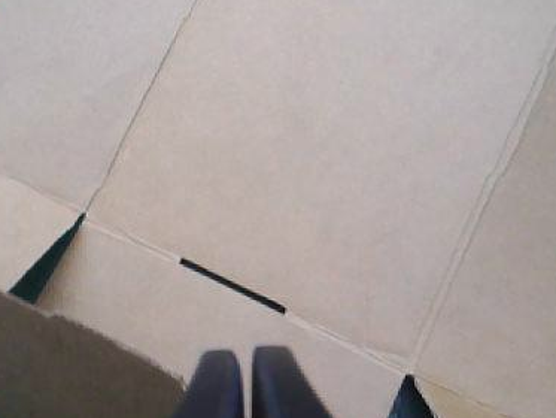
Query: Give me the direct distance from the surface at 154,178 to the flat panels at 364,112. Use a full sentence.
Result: In the real scene, the surface at 154,178 and the flat panels at 364,112 are separated by 113 mm, point to point.
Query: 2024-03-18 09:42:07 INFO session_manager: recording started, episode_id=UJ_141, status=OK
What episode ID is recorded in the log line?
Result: UJ_141
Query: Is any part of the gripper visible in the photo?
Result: Yes, at the bottom edge
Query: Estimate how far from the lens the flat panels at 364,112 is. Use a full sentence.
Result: Looking through the camera, the flat panels at 364,112 are about 382 mm away.
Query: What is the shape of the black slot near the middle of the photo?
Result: The black slot is a long, narrow, straight strip.
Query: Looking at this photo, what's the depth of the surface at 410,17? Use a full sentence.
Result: In this image, the depth of the surface at 410,17 is roughly 395 mm.
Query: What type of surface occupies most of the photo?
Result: A flat, pale beige surface with creases
